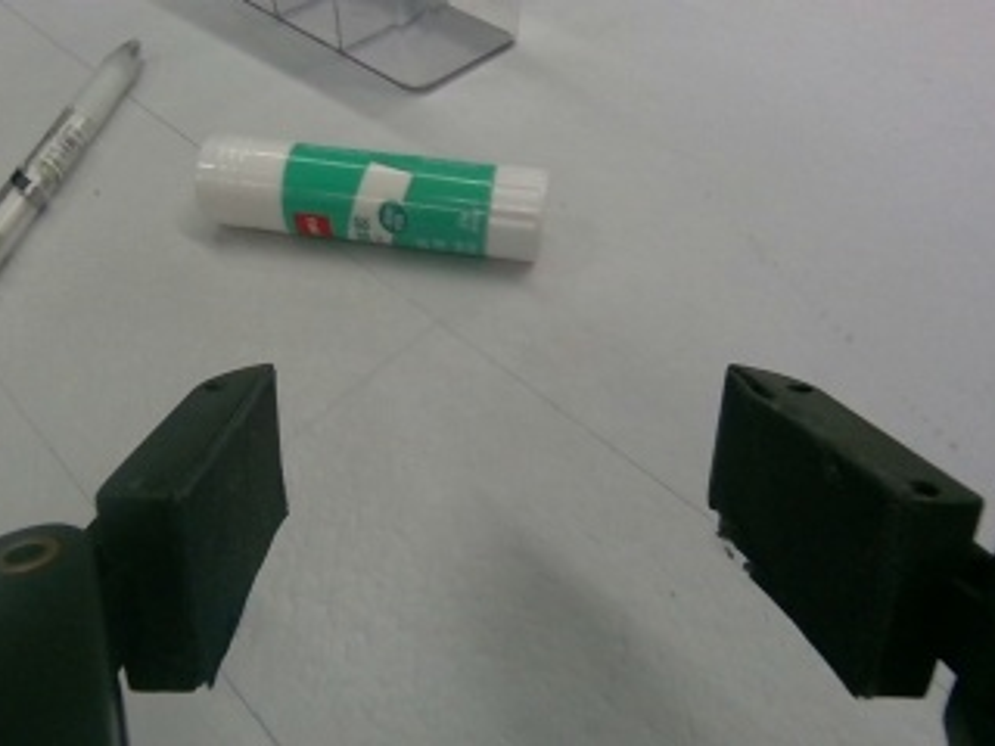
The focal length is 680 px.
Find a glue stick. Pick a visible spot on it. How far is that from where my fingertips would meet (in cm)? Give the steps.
Where the fingertips would meet: at (490, 423), depth ~ 11.2 cm
Glue stick: at (421, 203), depth ~ 17.9 cm
Forward = object depth - fingertip depth = 17.9 - 11.2 = 6.7 cm
Right of the fingertips ~ -1.3 cm
Down from the fingertips ~ -5.3 cm
Straight-line distance = sqrt(forward**2 + right**2 + down**2) = sqrt(6.7**2 + (-1.3)**2 + (-5.3)**2) = 8.6 cm
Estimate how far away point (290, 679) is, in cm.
12.9
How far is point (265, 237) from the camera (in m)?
0.200
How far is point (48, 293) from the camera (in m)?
0.188
